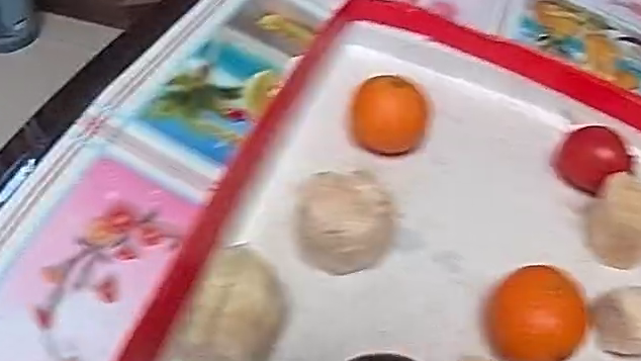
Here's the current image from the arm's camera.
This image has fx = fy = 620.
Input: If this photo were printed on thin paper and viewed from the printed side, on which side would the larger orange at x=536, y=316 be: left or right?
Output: Right.
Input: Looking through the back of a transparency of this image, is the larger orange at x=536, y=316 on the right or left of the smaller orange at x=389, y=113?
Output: Left.
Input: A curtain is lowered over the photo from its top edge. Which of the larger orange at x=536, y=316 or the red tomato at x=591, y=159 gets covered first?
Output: The red tomato.
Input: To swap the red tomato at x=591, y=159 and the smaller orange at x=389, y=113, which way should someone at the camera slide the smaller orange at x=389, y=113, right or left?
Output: Right.
